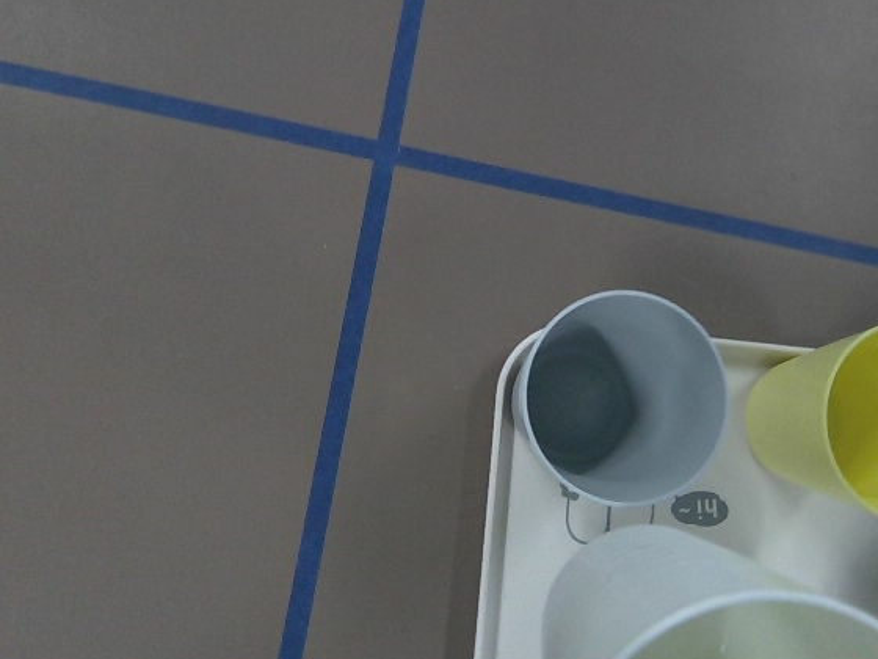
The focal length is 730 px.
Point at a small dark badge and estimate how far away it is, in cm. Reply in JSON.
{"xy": [701, 507], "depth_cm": 34.6}
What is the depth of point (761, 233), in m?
0.369
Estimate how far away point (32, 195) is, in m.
0.316
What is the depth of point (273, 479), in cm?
31.8
